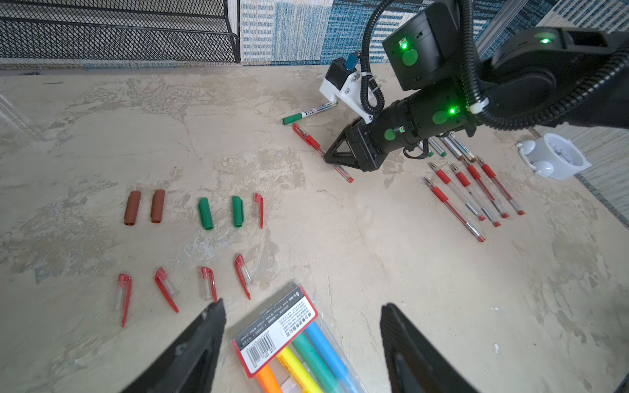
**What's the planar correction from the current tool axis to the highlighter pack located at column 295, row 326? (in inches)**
0.2 inches to the left; 6.0 inches down

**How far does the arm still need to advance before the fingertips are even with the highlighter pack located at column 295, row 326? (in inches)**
3.8 inches

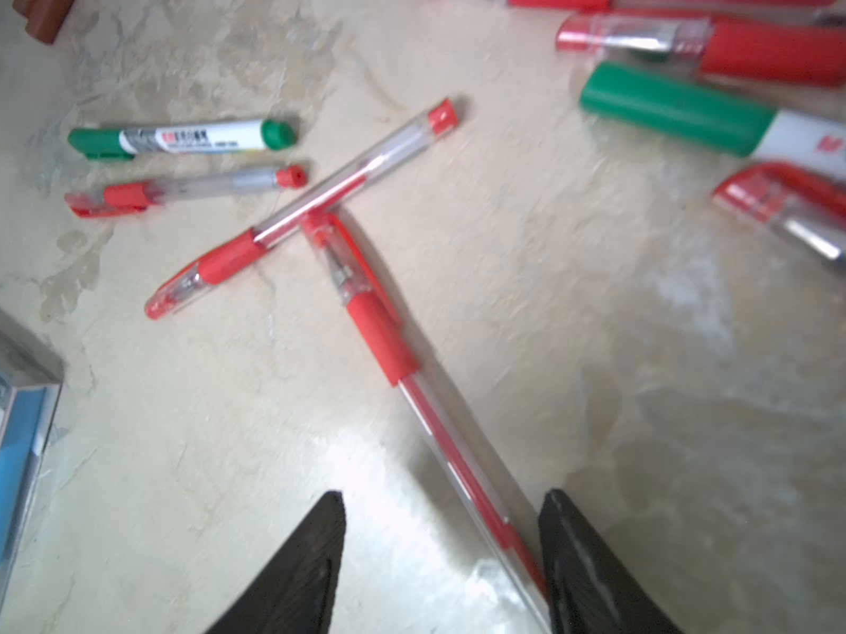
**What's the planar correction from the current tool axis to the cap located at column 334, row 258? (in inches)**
1.4 inches to the left; 1.9 inches up

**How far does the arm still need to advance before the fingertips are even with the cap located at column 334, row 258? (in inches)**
2.2 inches

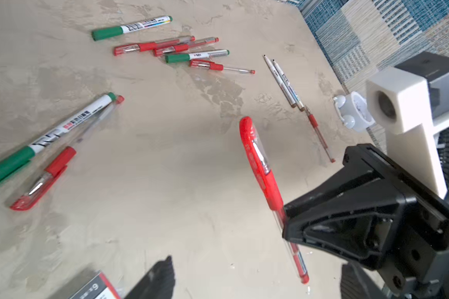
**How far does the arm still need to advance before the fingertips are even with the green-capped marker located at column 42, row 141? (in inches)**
6.2 inches

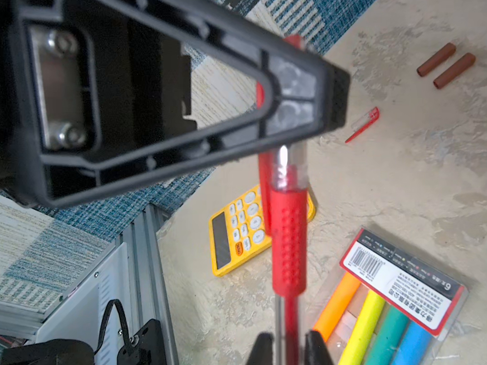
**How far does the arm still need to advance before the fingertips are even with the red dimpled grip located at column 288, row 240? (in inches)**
0.4 inches

